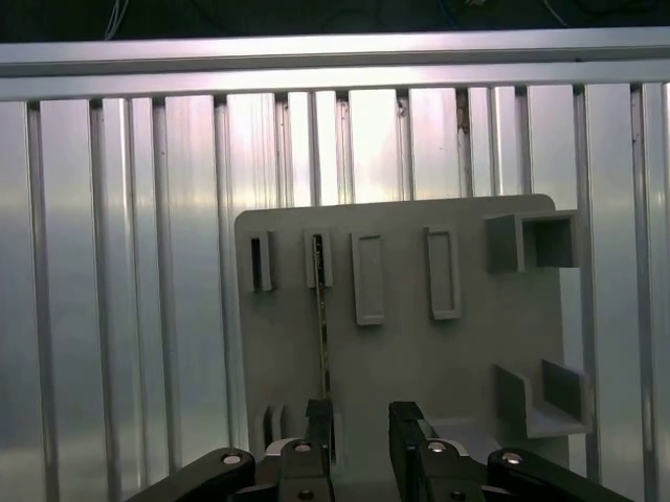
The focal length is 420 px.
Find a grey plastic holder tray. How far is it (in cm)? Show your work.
Position in the image: (443, 288)
Endpoints: (244, 360), (561, 339)
Size in pixels = sqrt((561 - 244)^2 + (360 - 339)^2) = 318 px
Physical size ≈ 20.4 cm
Distance = focal length * physical size / size in pixels = 420 * 20.4 / 318 = 26.9 cm
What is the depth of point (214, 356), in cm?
26.8
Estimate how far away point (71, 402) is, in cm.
26.4
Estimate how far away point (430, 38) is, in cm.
27.1
